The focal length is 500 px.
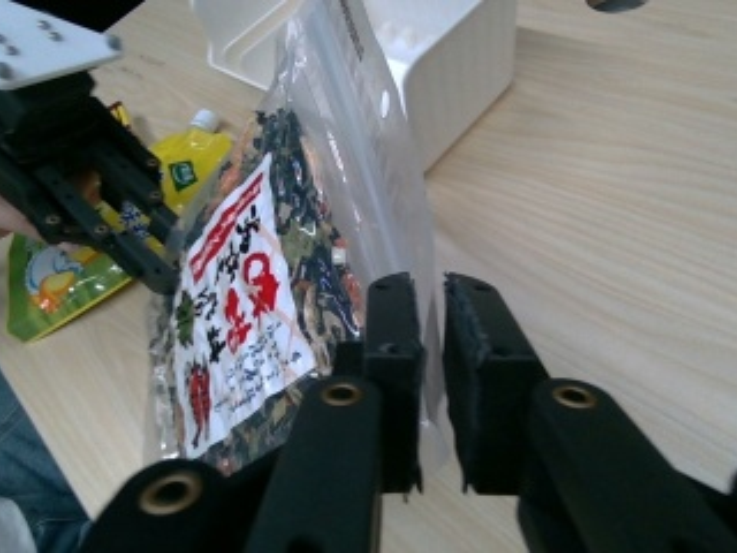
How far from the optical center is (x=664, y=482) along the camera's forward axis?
0.05 metres

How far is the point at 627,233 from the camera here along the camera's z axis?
27.7 cm

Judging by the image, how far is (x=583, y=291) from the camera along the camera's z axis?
26.7cm

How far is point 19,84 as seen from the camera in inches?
8.82

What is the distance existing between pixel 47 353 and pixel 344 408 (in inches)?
14.58

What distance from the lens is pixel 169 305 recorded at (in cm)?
28.7

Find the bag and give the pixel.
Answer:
(259, 286)

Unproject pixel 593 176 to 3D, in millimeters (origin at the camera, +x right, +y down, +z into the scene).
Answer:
(138, -62, 305)

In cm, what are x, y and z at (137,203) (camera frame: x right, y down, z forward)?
(-13.6, -4.3, 29.6)

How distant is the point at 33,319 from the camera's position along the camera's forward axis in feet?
1.18

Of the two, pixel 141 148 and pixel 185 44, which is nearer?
pixel 141 148

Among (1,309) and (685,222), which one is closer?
(685,222)

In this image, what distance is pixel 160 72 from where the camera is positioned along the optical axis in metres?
0.54

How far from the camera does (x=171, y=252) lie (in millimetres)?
292

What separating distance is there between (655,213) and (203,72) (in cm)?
43.5

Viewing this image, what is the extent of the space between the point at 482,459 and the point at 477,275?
8.63 inches

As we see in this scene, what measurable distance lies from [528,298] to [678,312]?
0.238 feet

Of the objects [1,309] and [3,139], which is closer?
[3,139]
